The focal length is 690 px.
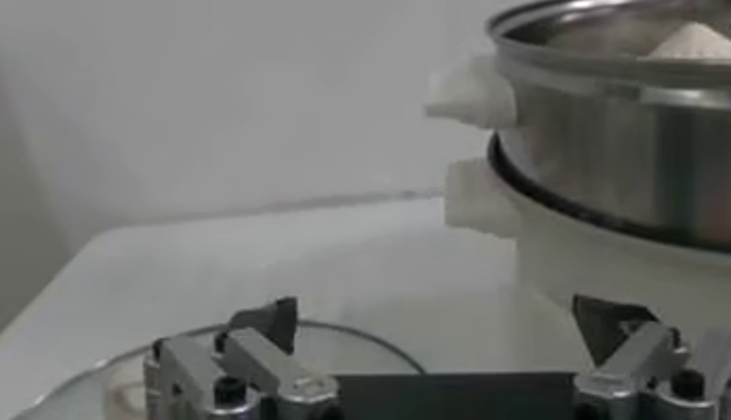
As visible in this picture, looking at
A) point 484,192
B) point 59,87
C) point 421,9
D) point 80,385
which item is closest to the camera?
point 484,192

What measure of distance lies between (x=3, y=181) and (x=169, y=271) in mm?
256

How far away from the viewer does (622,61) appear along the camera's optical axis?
256 mm

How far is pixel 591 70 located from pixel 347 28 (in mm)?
438

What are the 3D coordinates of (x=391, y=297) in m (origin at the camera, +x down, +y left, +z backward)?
(0.068, -0.022, -0.554)

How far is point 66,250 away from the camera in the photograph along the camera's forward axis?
0.787 meters

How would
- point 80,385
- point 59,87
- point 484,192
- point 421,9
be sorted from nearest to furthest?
point 484,192 → point 80,385 → point 421,9 → point 59,87

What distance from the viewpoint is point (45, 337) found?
1.842 feet

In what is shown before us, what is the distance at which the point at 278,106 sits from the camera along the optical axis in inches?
28.00

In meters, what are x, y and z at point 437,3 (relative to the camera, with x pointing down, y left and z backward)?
(-0.203, -0.072, -0.661)

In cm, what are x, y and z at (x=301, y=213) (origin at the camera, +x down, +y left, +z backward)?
(0.2, 6.6, -73.7)

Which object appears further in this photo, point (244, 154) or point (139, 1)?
point (244, 154)

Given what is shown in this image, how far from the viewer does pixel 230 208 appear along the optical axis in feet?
2.485

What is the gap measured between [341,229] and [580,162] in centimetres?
40.9

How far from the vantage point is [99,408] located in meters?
0.467

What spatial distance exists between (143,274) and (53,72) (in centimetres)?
23.8

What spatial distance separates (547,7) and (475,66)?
0.103 metres

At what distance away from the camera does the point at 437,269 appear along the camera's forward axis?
58.5 cm

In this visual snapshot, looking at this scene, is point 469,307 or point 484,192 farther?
point 469,307

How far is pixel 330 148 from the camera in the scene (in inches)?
28.59

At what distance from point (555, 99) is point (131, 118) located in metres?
0.540

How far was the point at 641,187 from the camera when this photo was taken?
10.71 inches

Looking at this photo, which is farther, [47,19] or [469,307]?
[47,19]
